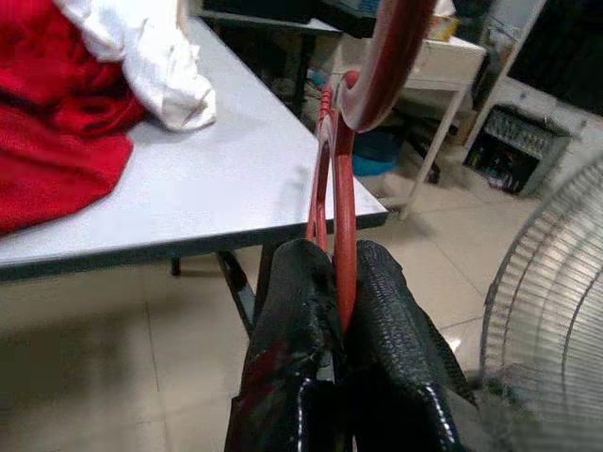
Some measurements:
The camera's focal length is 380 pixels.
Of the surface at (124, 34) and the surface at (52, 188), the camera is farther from the surface at (124, 34).
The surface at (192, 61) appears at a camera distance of 37.5 centimeters.
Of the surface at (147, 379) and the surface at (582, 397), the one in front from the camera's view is the surface at (582, 397).
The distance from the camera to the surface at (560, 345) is 28.1 centimeters.
